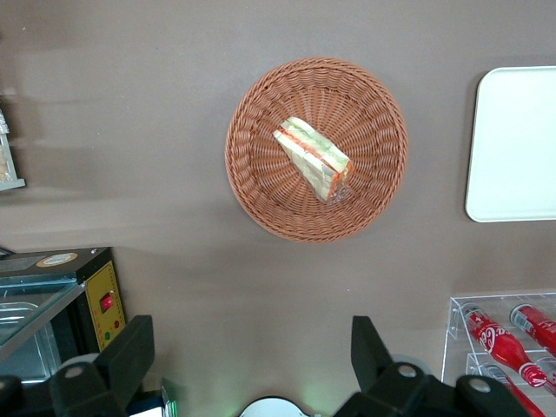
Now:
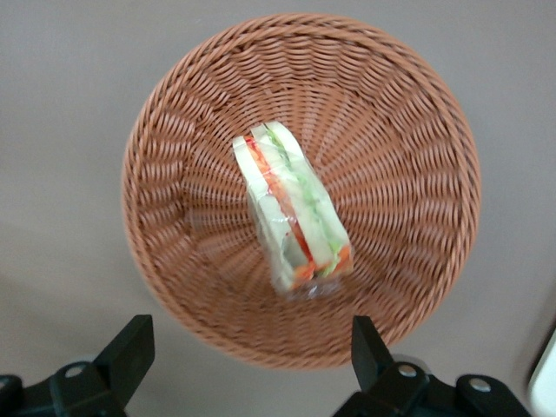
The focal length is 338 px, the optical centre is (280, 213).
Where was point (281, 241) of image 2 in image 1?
[321, 168]
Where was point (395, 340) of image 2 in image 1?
[387, 204]
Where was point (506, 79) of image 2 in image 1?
[400, 54]
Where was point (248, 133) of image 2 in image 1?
[279, 127]
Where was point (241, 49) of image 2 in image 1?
[266, 88]
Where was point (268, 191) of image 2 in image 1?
[305, 151]
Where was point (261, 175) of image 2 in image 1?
[298, 145]
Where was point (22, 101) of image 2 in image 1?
[148, 152]
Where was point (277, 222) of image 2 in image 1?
[316, 162]
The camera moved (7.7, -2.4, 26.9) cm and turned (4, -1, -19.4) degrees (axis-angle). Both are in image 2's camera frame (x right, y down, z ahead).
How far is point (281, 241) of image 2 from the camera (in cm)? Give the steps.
In image 1: (321, 168)
Lens distortion: small
Without the rotation = (321, 168) rotated by (-4, 1, 19.4) degrees = (335, 208)
Shift in x = 335 - 281 = 54 px
Pixels from centre = 335 - 280 = 55 px
Depth = (focal length * move right - pixels from centre * move ahead) / shift = (338 * 7.7 - 55 * 26.9) / 54 = (2602.6 - 1479.5) / 54 = 1123.1 / 54 = 20.8 cm
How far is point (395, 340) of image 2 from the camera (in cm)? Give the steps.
In image 1: (387, 204)
Lens distortion: small
Without the rotation = (387, 204) rotated by (-4, 1, 19.4) degrees = (387, 265)
Shift in y = 265 - 340 = -75 px
Pixels from centre = 265 - 213 = 52 px
Depth = (focal length * move down - pixels from centre * move ahead) / shift = (338 * (-2.4) - 52 * 26.9) / (-75) = (-811.2 - 1398.8) / (-75) = -2210 / (-75) = 29.5 cm
